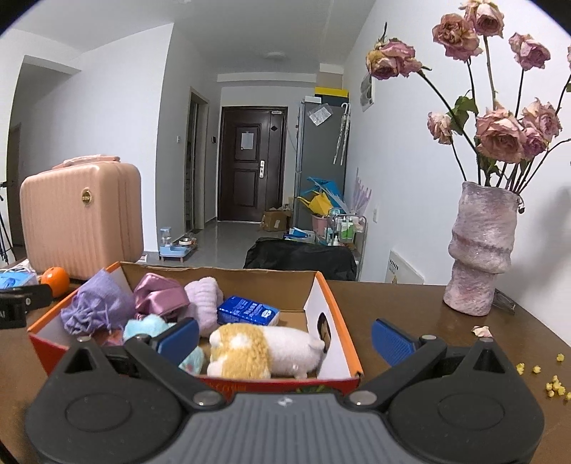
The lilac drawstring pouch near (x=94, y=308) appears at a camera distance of 244 mm.
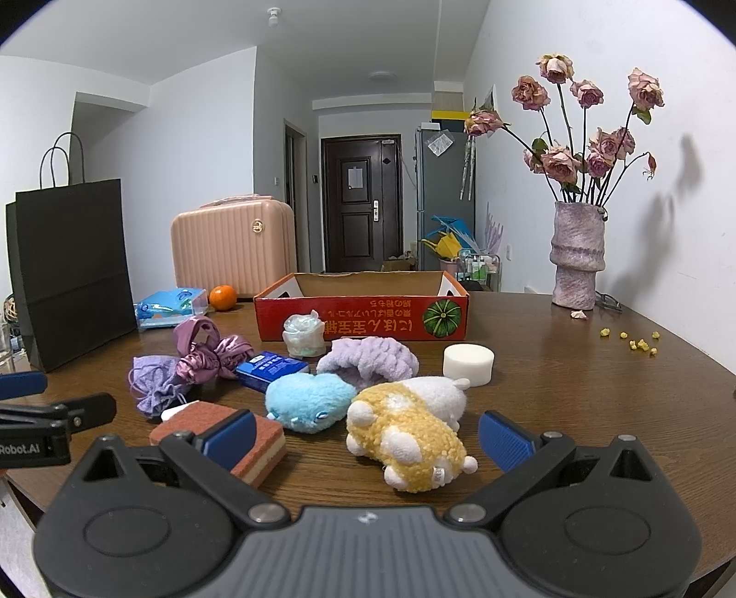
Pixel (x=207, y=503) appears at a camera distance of 54 mm.
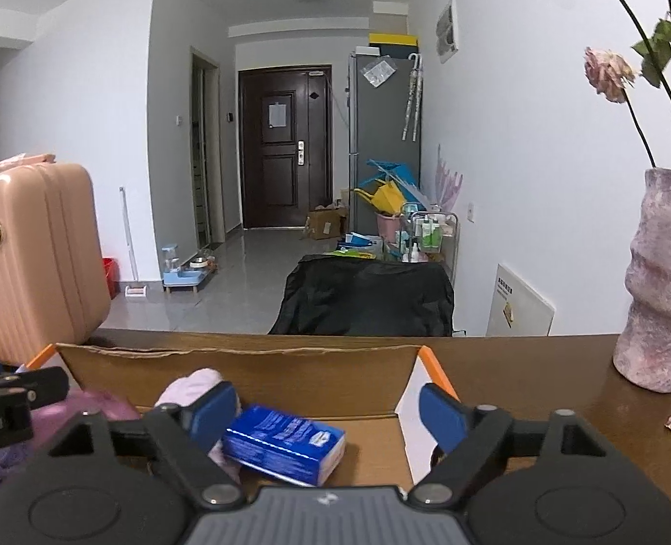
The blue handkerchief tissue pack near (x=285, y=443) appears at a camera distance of 213 mm.
